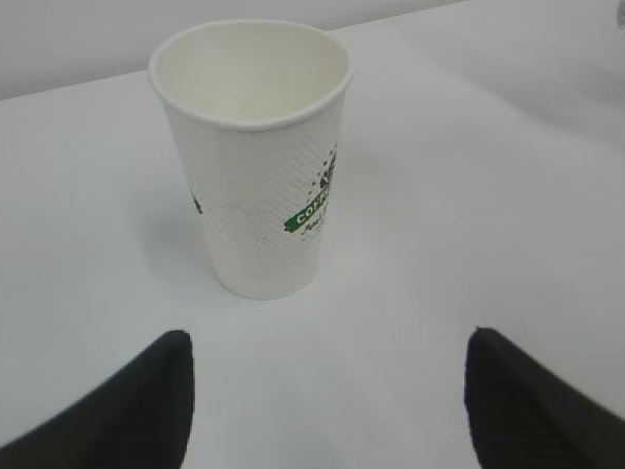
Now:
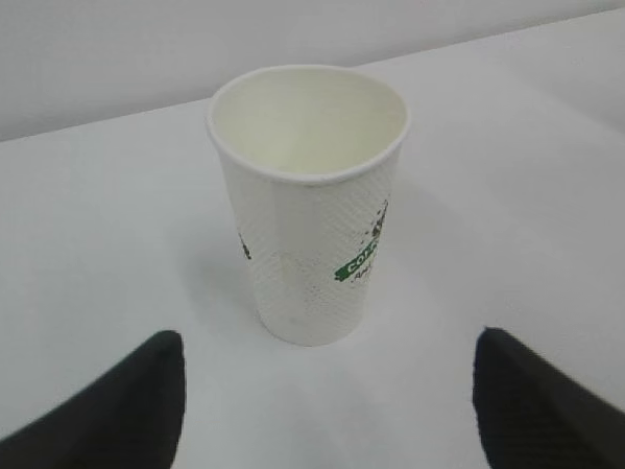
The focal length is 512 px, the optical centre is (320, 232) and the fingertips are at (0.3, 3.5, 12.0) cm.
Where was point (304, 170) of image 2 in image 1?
[248, 118]
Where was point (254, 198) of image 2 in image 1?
[199, 148]
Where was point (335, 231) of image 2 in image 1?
[281, 180]
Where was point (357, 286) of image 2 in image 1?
[308, 238]
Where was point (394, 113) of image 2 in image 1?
[337, 62]
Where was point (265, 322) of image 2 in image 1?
[220, 277]
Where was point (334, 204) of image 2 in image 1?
[278, 151]
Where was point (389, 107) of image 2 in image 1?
[331, 57]
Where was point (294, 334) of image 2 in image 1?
[250, 289]
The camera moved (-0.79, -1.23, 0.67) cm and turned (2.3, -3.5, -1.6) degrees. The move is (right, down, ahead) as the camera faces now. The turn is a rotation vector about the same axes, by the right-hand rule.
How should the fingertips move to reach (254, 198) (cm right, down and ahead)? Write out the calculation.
Same point in image 1: (199, 148)
Lens distortion: small
With the camera's turn undone = (199, 148) rotated by (-2.3, 3.5, 1.6) degrees = (234, 167)
Parallax in y = 167 − 198 = -31 px
Pixels from centre = 167 − 232 = -65 px
Depth = (focal length × move down − pixels from centre × move ahead) / parallax = (512 × (-1.23) − (-65) × 0.67) / (-31) = (-629.76 − (-43.55)) / (-31) = -586.21 / (-31) = 18.9 cm
Right of the camera = (x − centre x) × depth / focal length = (254 − 320) × 18.9 / 512 = -2.4 cm
Down from the camera = (y − centre y) × depth / focal length = (198 − 232) × 18.9 / 512 = -1.3 cm
Offset = (right, down, depth) − fingertips = (-2.4, -1.3, 18.9) − (0.3, 3.5, 12.0) = (-2.7, -4.8, 6.9) cm
If I closed now, would that point be between the fingertips? no
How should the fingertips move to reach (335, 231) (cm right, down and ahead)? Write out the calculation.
Same point in image 1: (281, 180)
Lens distortion: small
With the camera's turn undone = (281, 180) rotated by (-2.3, 3.5, 1.6) degrees = (314, 200)
Parallax in y = 200 − 231 = -31 px
Pixels from centre = 200 − 232 = -32 px
Depth = (focal length × move down − pixels from centre × move ahead) / parallax = (512 × (-1.23) − (-32) × 0.67) / (-31) = (-629.76 − (-21.44)) / (-31) = -608.32 / (-31) = 19.6 cm
Right of the camera = (x − centre x) × depth / focal length = (335 − 320) × 19.6 / 512 = 0.6 cm
Down from the camera = (y − centre y) × depth / focal length = (231 − 232) × 19.6 / 512 = 0.0 cm
Offset = (right, down, depth) − fingertips = (0.6, 0.0, 19.6) − (0.3, 3.5, 12.0) = (0.3, -3.5, 7.6) cm
If I closed now, would that point be between the fingertips? no
